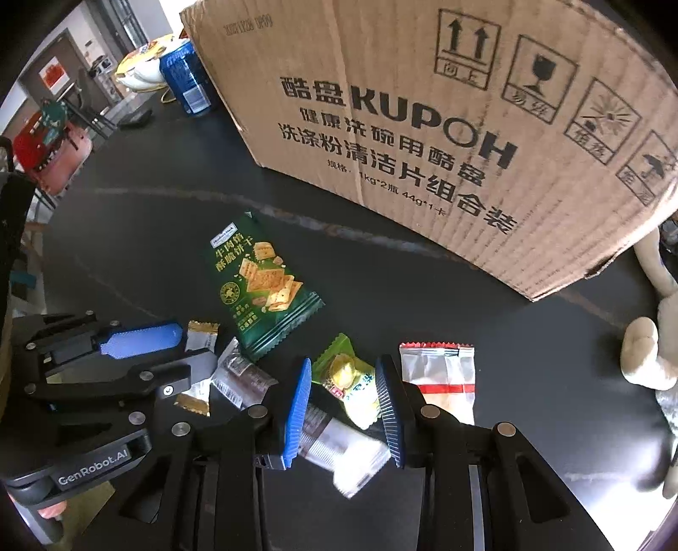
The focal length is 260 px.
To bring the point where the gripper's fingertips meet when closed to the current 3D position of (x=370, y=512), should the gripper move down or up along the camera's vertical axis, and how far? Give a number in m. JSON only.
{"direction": "down", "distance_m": 0.089}

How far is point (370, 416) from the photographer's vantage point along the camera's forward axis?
0.125 m

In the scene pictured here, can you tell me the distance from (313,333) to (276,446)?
0.283ft

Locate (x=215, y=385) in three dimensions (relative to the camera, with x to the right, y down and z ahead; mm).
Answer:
(-74, 54, 130)

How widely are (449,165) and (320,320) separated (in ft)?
0.344

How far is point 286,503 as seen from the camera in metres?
0.114

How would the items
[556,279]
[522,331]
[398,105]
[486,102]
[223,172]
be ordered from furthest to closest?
[223,172]
[522,331]
[556,279]
[398,105]
[486,102]

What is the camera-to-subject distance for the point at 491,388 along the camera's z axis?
0.124 meters

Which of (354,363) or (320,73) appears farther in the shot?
(354,363)

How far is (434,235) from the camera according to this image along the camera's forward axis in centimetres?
14.5

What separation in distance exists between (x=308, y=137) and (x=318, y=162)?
20mm

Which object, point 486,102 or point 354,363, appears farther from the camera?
point 354,363

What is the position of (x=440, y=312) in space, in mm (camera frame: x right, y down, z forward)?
(56, 12, 142)

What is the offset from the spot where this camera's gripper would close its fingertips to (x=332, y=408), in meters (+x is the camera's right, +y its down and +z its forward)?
(-0.007, 0.027, 0.003)

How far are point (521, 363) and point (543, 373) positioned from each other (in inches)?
0.76

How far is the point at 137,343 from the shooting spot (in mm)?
115

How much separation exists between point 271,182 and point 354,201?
0.070m

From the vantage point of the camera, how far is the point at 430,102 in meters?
0.067

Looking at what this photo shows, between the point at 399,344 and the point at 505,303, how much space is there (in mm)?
72

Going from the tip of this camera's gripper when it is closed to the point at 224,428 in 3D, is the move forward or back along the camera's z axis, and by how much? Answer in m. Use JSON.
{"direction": "back", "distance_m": 0.065}

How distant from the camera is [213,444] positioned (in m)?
0.060

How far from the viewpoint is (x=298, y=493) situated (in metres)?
0.116

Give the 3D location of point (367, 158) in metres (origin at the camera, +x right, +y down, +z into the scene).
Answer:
(0.012, -0.065, 0.116)

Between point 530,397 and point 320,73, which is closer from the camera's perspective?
point 320,73

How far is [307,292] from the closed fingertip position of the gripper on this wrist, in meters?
0.046

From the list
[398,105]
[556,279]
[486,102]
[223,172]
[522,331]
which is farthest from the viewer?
[223,172]

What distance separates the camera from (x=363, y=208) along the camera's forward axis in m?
0.169
